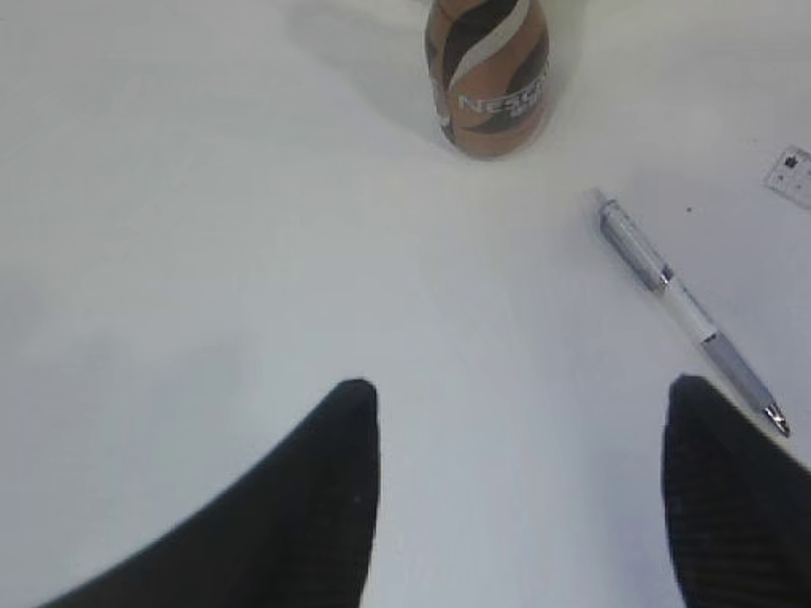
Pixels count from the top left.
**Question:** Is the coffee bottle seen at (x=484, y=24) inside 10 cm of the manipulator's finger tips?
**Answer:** Nope

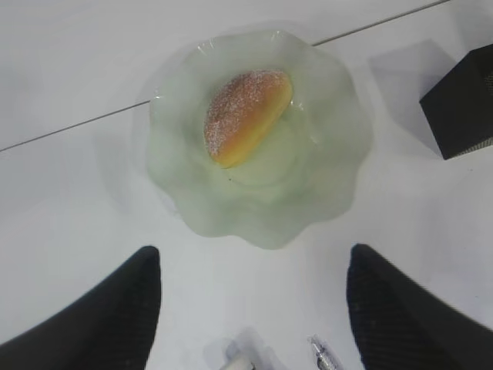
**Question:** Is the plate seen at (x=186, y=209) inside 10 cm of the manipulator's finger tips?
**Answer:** Nope

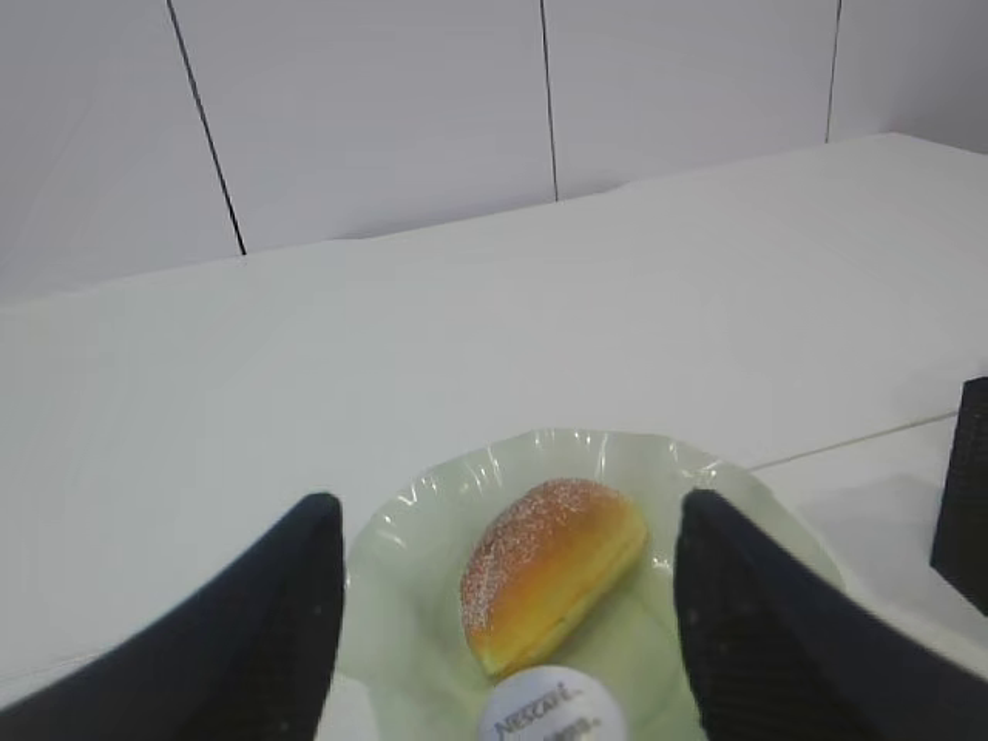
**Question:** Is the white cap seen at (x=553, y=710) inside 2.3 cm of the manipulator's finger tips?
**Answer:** Nope

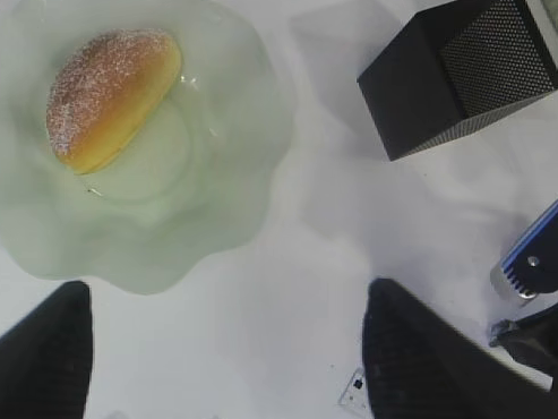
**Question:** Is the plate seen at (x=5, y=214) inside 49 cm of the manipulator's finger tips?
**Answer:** Yep

